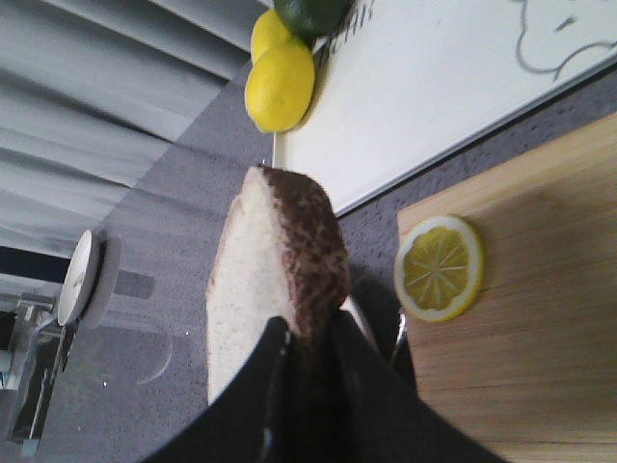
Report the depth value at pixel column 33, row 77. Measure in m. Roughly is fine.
0.69 meters.
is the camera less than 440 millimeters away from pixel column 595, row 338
Yes.
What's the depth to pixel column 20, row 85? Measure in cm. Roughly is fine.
71 centimeters.
